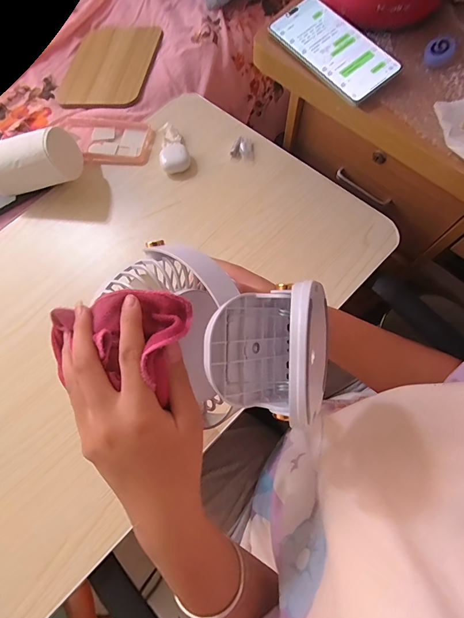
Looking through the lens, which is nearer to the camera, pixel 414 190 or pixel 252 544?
pixel 252 544

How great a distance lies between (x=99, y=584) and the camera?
386mm

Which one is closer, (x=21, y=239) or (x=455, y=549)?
(x=455, y=549)

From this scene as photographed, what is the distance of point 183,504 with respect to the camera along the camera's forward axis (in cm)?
24.6

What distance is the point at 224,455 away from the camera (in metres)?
0.483

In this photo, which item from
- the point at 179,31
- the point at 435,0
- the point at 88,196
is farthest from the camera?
the point at 179,31

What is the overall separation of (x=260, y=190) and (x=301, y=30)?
7.99 inches

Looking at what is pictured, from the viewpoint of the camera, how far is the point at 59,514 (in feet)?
1.315

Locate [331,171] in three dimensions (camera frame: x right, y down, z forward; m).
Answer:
(0.173, -0.240, 0.591)

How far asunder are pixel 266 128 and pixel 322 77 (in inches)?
16.08

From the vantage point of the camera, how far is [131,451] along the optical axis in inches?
8.75

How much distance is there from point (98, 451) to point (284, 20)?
1.675ft

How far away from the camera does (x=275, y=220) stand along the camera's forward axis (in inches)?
21.19

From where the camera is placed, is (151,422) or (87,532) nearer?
(151,422)

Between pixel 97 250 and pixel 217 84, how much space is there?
16.31 inches

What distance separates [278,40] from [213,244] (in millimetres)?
277

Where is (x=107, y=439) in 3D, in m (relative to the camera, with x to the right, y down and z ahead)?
(-0.082, 0.086, 0.225)

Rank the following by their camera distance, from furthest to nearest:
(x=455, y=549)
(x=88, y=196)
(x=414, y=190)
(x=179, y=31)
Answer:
1. (x=179, y=31)
2. (x=88, y=196)
3. (x=414, y=190)
4. (x=455, y=549)

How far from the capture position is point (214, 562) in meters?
0.267

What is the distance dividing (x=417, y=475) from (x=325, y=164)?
1.655 feet

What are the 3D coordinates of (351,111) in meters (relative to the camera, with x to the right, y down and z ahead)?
(0.140, -0.230, 0.396)

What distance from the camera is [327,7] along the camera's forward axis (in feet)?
1.342

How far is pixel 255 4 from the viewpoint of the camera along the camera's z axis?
0.663 meters
